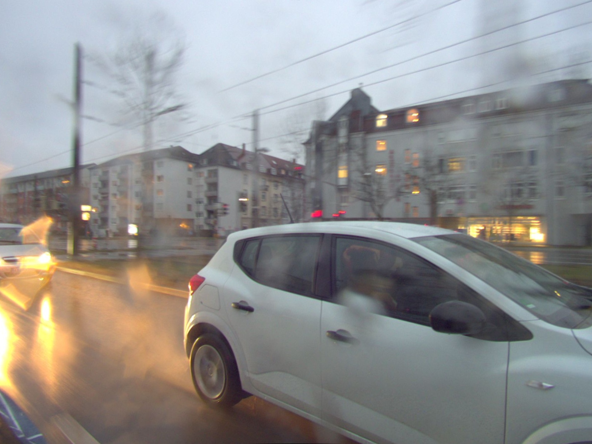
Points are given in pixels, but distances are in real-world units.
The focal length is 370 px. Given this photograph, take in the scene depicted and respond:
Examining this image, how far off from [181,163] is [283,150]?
57.6 meters

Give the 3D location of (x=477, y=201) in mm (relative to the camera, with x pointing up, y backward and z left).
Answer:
(2221, -40789, -20071)

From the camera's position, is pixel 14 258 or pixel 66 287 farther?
pixel 14 258

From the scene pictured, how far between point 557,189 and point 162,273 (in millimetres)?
39979

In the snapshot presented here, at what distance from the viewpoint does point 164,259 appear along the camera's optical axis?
1747 centimetres

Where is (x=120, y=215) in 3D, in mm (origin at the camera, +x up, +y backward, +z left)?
(1424, -76867, 36345)

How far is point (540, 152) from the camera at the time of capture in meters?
37.7

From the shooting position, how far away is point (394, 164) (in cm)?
4590

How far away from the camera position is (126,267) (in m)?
13.2

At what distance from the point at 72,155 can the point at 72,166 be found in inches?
16.0

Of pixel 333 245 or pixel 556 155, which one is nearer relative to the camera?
pixel 333 245

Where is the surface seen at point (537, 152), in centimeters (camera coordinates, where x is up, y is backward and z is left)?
(691, -3780, -2481)

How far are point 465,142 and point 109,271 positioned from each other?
132ft

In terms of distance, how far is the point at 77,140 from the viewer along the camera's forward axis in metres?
14.6

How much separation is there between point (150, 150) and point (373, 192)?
1513 inches

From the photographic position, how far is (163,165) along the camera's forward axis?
7078 cm

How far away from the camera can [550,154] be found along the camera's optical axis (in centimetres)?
3728

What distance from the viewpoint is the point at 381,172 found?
47.0 metres

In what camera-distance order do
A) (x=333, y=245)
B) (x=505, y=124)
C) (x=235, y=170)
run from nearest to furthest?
(x=333, y=245) < (x=505, y=124) < (x=235, y=170)

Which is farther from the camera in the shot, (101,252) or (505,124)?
(101,252)

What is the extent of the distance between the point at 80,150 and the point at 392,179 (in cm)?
3770

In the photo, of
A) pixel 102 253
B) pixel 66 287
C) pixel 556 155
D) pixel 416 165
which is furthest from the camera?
pixel 416 165

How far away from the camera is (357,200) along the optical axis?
156ft
